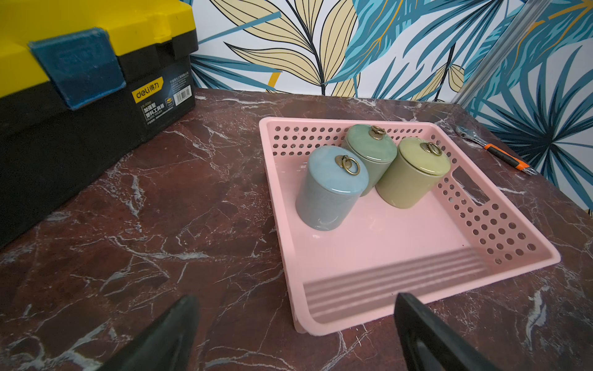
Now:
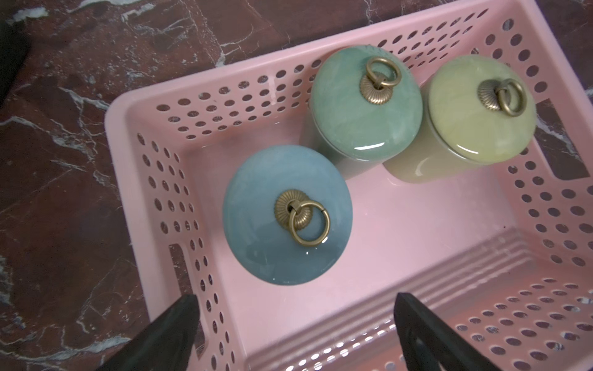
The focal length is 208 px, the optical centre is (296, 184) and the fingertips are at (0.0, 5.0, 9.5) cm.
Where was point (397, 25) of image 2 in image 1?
[380, 123]
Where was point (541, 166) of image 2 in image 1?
[468, 199]
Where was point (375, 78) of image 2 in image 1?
[375, 129]
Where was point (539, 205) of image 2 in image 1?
[476, 225]
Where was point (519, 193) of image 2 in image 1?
[464, 221]
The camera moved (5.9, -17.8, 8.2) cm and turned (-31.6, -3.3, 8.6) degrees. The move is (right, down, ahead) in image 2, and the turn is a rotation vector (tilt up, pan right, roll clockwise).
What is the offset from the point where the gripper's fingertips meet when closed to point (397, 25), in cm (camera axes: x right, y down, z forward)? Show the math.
In image 1: (380, 123)
Lens distortion: small
Corrected for the turn = (380, 123) rotated by (31.6, 3.3, -8.6) degrees = (412, -75)
Parallax in y = -75 − 25 = -100 px
Pixels from centre = -75 − 184 = -259 px
Depth = (focal length × move down − pixels from centre × move ahead) / parallax = (208 × (-17.8) − (-259) × 8.2) / (-100) = (-3702.4 − (-2123.8)) / (-100) = -1578.6 / (-100) = 15.8 cm
Right of the camera ≈ 7.8 cm
Down from the camera ≈ -11.4 cm
Offset = (right, down, depth) − fingertips = (7.8, -11.4, 15.8) − (0.0, 5.0, 9.5) = (7.8, -16.4, 6.3) cm
Would the fingertips close on that exact spot? no
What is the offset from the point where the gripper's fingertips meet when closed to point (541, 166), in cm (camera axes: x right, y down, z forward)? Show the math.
In image 1: (468, 199)
Lens distortion: small
Corrected for the turn = (468, 199) rotated by (31.6, 3.3, -8.6) degrees = (512, 38)
Parallax in y = 38 − 166 = -128 px
Pixels from centre = 38 − 184 = -146 px
Depth = (focal length × move down − pixels from centre × move ahead) / parallax = (208 × (-17.8) − (-146) × 8.2) / (-128) = (-3702.4 − (-1197.2)) / (-128) = -2505.2 / (-128) = 19.6 cm
Right of the camera ≈ 23.2 cm
Down from the camera ≈ -1.6 cm
Offset = (right, down, depth) − fingertips = (23.2, -1.6, 19.6) − (0.0, 5.0, 9.5) = (23.2, -6.6, 10.1) cm
Would the fingertips close on that exact spot? no
